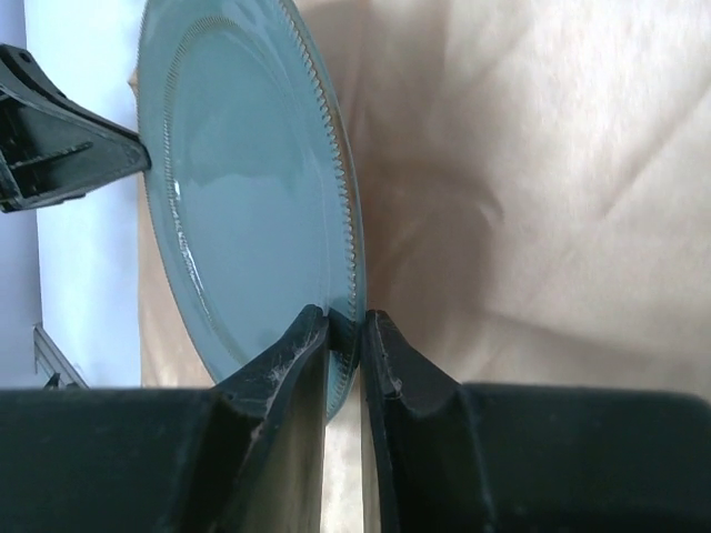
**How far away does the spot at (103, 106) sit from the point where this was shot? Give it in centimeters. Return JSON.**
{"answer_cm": 41.9}

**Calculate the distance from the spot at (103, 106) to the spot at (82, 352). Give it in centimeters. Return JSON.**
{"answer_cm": 31.2}

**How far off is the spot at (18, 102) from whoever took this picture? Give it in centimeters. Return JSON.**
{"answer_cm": 25.3}

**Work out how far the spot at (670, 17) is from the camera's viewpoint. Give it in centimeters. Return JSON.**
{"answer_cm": 12.8}

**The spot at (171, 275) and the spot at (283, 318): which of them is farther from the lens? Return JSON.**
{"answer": "spot at (171, 275)"}

